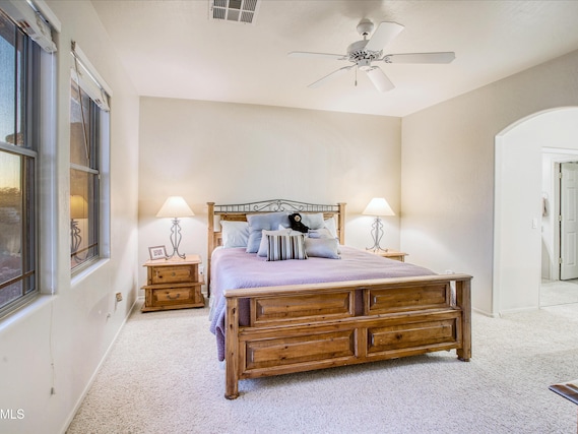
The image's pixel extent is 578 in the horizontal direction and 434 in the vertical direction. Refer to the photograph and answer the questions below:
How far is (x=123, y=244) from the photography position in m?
3.16

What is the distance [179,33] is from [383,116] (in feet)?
11.6

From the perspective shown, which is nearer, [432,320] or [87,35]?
[87,35]

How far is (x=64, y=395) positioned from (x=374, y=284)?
2.09 meters

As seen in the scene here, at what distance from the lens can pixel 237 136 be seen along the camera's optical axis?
14.2ft

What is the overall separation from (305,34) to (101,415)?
10.3ft

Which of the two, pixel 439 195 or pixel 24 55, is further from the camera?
pixel 439 195

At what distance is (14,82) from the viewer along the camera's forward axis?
1.37 metres

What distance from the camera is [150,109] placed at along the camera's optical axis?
399 centimetres

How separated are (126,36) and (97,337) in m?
2.49

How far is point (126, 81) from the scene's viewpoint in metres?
3.24

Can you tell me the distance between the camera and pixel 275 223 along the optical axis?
382cm

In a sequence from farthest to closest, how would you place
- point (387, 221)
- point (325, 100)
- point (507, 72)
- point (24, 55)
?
point (387, 221)
point (325, 100)
point (507, 72)
point (24, 55)

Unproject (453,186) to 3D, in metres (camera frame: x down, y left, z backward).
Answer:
(-0.41, -2.20, -4.14)

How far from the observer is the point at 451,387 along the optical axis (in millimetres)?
2193

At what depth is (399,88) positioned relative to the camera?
385 cm

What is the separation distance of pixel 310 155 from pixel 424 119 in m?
1.80

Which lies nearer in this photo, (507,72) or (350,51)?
(350,51)

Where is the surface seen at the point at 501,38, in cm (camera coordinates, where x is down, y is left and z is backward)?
(-153, -181, -266)

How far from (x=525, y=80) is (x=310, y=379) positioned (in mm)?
3647

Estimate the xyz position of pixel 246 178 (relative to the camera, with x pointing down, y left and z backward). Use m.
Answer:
(-0.56, 0.63, -4.39)

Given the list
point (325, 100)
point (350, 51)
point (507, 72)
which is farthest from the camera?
point (325, 100)

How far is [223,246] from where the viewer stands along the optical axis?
12.7 feet
